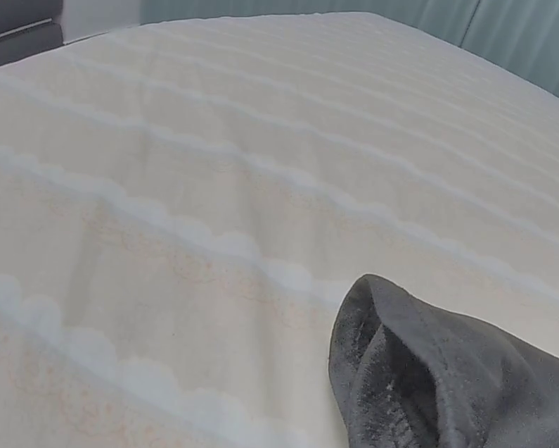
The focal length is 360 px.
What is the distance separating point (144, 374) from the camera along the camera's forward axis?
0.439 feet

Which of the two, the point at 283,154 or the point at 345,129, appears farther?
the point at 345,129

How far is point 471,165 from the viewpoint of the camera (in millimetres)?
313

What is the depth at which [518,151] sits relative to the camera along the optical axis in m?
0.379

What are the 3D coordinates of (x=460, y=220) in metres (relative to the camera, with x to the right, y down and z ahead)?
(0.123, -0.006, 0.236)

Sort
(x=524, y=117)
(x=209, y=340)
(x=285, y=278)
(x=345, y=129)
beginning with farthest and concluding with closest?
(x=524, y=117) > (x=345, y=129) > (x=285, y=278) > (x=209, y=340)

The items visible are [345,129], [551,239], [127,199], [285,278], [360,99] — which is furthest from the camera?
[360,99]

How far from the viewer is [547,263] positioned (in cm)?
21.1

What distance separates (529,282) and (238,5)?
1.856 metres

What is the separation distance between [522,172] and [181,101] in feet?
1.088

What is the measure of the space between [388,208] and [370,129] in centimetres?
12.5

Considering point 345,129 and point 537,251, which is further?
point 345,129

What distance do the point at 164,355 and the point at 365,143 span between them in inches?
9.16

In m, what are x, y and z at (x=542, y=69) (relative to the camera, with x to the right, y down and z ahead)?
(0.940, -0.668, 1.158)

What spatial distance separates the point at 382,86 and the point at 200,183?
0.312m

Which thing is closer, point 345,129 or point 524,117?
point 345,129

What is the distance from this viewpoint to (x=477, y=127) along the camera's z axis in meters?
0.407

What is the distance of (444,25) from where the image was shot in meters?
1.298

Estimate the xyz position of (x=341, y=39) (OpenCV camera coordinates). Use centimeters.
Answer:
(9.3, -34.7, 67.4)

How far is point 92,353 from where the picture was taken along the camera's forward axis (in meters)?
0.139

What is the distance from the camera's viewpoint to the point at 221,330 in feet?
0.497

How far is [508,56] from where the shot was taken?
1.211 meters

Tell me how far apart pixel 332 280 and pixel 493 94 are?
63.9 centimetres
